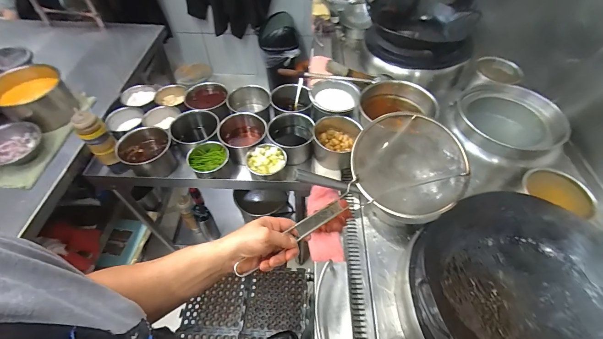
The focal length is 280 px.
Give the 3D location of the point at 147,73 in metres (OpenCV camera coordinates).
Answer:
(-1.109, -0.696, 2.009)

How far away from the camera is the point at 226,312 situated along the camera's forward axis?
1.323 metres

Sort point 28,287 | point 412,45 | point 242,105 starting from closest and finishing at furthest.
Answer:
point 28,287 < point 242,105 < point 412,45

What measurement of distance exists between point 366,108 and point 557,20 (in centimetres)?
109.7

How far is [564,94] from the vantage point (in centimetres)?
111.9

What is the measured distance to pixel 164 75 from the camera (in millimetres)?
1984

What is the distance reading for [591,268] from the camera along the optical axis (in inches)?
24.23

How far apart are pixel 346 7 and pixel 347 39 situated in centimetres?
33.6

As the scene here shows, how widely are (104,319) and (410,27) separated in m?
1.698

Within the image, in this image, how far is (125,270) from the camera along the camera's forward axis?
0.397m

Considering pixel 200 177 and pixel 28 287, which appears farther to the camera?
pixel 200 177

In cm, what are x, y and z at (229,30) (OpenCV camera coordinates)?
(-46.5, -90.3, 180.7)

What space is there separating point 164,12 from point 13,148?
51.06 inches

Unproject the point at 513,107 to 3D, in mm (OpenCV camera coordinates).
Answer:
(745, -218, 979)

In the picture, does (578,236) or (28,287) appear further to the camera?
(578,236)

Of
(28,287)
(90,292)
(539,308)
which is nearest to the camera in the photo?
(28,287)

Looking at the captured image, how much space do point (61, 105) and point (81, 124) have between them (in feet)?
0.814

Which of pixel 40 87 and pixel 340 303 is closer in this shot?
pixel 340 303

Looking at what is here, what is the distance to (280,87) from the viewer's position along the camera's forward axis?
41.61 inches

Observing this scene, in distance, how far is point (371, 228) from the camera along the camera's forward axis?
843 mm

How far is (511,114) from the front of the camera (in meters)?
0.978

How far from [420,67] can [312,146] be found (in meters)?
0.750

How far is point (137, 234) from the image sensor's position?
3.765ft
